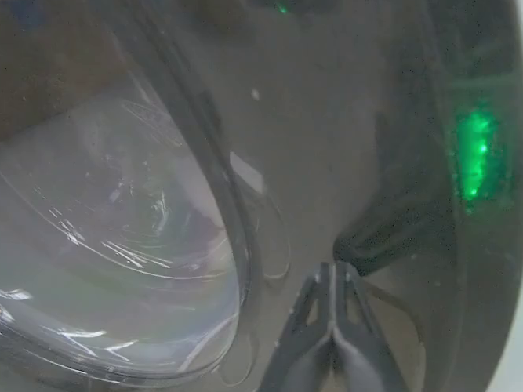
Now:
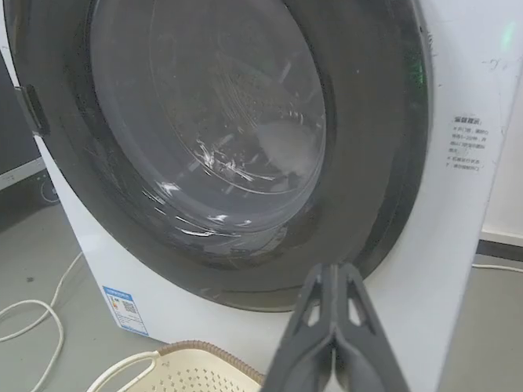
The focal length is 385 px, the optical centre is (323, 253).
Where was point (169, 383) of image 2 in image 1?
out of view
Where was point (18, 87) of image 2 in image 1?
out of view
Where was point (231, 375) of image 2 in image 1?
out of view
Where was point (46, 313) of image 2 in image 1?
out of view
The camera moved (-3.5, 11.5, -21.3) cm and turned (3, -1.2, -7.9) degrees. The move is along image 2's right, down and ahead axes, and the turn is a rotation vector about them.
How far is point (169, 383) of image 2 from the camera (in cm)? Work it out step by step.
In image 1: out of view, so can't triangulate
Depth by eye ≈ 58.9 cm
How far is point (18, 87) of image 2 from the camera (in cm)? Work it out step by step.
In image 1: out of view, so can't triangulate
Depth by eye ≈ 45.2 cm
